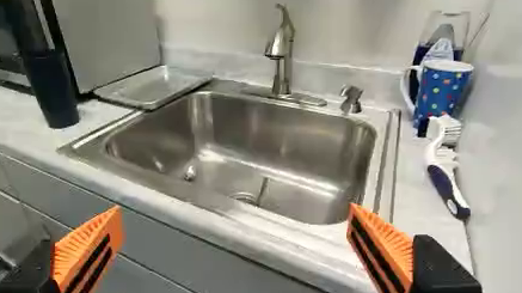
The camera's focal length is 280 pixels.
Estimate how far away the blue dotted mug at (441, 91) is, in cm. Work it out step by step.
Real span ≈ 11.8 cm
Edge pixels: (431, 60), (449, 114)
Apparent span = √((449 - 431)² + (114 - 60)²) = 57 px
Depth = focal length × real span / apparent span = 280 × 11.8 / 57 = 58.0 cm
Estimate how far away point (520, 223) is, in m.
0.270
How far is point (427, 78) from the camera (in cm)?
57.5
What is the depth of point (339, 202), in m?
0.699
